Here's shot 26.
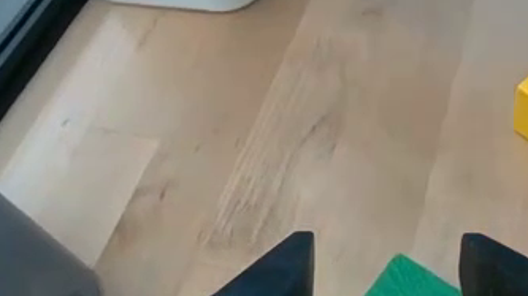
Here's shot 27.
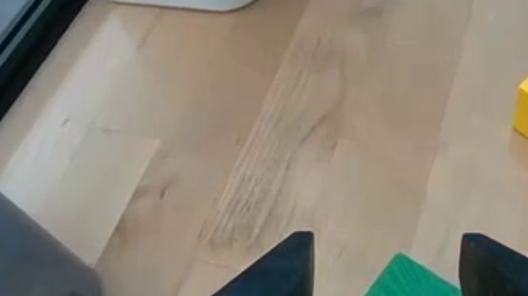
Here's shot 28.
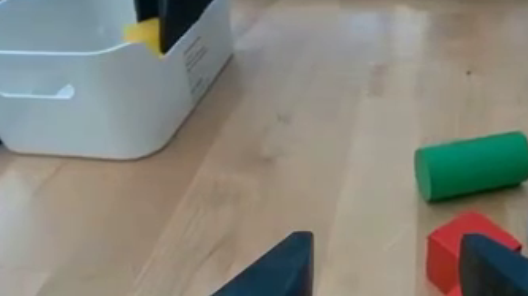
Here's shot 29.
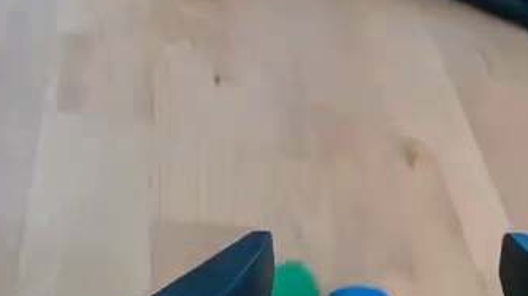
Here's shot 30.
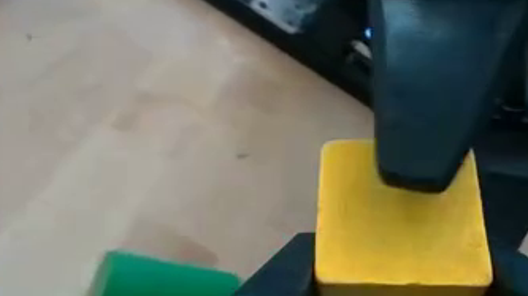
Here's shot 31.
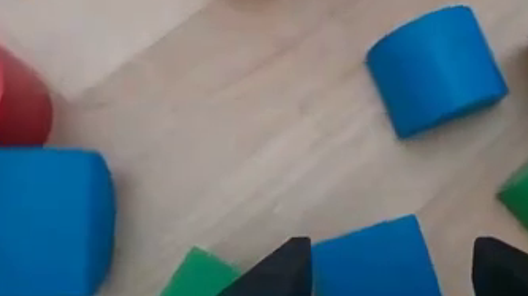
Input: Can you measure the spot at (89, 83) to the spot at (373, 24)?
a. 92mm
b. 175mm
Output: a
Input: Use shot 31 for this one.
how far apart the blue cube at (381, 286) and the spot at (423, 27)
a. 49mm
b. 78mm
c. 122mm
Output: b
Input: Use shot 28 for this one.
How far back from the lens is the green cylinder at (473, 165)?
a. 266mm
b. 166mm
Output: a
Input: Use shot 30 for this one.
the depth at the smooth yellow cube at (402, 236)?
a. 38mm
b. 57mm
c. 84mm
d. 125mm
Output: c
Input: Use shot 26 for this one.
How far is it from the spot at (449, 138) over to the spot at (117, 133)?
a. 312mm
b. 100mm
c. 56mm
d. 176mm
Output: d
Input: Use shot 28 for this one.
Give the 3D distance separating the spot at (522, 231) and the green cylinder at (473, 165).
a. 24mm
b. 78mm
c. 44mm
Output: c
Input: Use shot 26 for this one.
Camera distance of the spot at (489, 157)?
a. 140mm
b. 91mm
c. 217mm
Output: c
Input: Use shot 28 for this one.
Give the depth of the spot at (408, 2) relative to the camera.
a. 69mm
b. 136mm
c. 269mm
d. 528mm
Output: d
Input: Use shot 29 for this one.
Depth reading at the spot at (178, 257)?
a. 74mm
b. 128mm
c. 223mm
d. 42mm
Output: c
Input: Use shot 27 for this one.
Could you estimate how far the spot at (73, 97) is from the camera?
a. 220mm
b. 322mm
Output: b
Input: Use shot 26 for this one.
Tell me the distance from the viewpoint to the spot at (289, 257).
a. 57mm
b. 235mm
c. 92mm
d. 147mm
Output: c
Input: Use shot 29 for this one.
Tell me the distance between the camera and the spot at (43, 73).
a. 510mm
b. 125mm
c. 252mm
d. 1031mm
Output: c
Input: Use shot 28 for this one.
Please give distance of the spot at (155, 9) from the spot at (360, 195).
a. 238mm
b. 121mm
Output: a
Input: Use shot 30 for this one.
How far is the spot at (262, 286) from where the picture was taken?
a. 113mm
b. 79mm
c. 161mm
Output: b
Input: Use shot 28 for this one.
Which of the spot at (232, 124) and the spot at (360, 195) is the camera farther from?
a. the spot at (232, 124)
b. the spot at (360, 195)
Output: a
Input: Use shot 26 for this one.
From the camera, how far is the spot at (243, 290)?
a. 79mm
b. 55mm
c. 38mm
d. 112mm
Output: a
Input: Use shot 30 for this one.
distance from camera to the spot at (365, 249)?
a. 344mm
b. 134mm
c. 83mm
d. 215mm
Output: c
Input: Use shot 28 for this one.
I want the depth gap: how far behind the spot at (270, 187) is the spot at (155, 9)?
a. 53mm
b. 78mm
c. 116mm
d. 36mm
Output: c
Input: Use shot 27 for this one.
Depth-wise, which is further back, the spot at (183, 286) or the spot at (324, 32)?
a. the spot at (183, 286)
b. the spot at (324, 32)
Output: b
